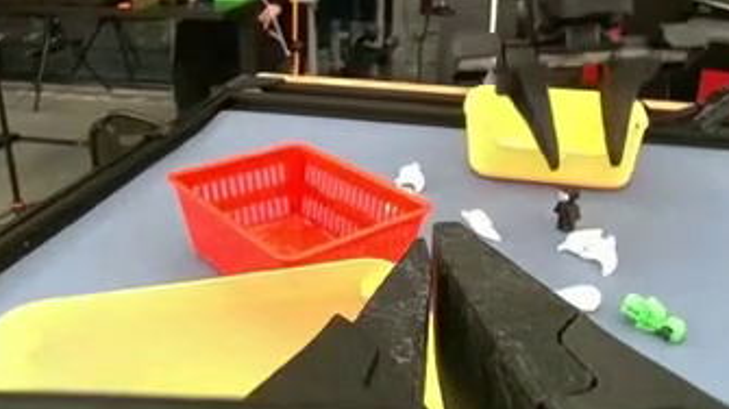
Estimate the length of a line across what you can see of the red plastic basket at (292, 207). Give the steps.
Real size ≈ 15.5 cm
Opposite edges: (183, 214), (418, 198)
Size in the image = √((418 - 183)² + (214 - 198)²) = 236 px
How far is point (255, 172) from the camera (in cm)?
52.5
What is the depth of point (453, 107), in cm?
80.5
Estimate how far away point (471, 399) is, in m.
0.08
